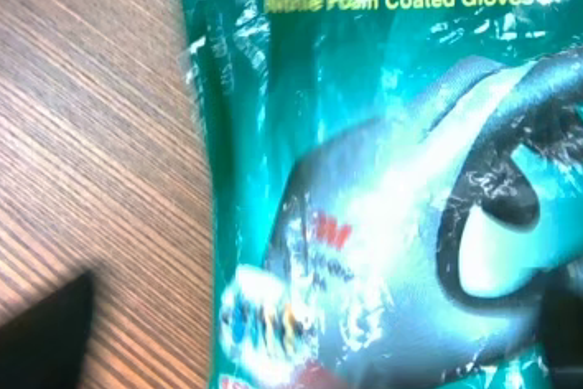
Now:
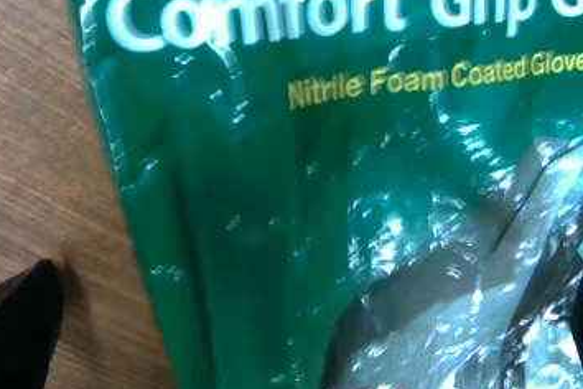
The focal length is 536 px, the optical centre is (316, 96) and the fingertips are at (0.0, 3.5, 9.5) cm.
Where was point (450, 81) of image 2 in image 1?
[384, 4]
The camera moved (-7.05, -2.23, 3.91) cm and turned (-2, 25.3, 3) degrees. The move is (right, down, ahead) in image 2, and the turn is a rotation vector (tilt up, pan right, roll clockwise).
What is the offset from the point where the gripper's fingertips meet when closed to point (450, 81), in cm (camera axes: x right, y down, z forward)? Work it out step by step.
Same point in image 1: (384, 4)
Lens distortion: small
With the camera's turn undone = (384, 4) rotated by (2, -25.3, -3) degrees = (135, -17)
Shift in x = 135 − 450 = -315 px
Pixels from centre = 135 − 316 = -181 px
Depth = (focal length × move right − pixels from centre × move ahead) ÷ shift = (536 × (-7.05) − (-181) × 3.91) ÷ (-315) = (-3778.8 − (-707.71)) ÷ (-315) = -3071.09 ÷ (-315) = 9.7 cm
Right of the camera = (x − centre x) × depth ÷ focal length = (450 − 316) × 9.7 ÷ 536 = 2.4 cm
Down from the camera = (y − centre y) × depth ÷ focal length = (81 − 96) × 9.7 ÷ 536 = -0.3 cm
From the fingertips = (right, down, depth) − fingertips = (2.4, -0.3, 9.7) − (0.0, 3.5, 9.5) = (2.4, -3.8, 0.2) cm
Is that point where the fingertips would close? no
